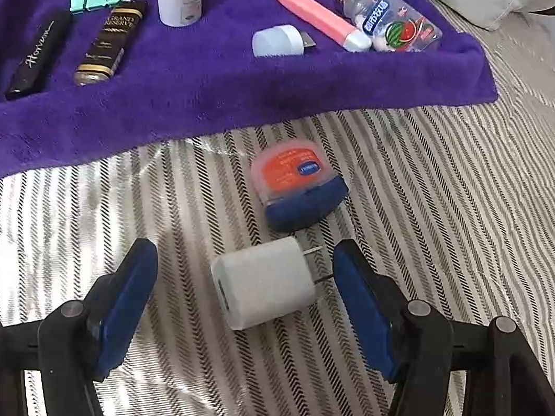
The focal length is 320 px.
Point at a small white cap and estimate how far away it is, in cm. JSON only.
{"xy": [277, 41], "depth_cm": 16.2}
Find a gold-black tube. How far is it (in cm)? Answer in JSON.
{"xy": [111, 41], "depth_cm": 16.8}
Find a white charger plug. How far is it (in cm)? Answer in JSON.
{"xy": [265, 281], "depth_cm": 10.0}
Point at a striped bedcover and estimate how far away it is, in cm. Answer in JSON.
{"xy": [433, 216], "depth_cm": 14.4}
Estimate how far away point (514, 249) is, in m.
0.135
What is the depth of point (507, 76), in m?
0.219
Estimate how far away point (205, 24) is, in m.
0.194
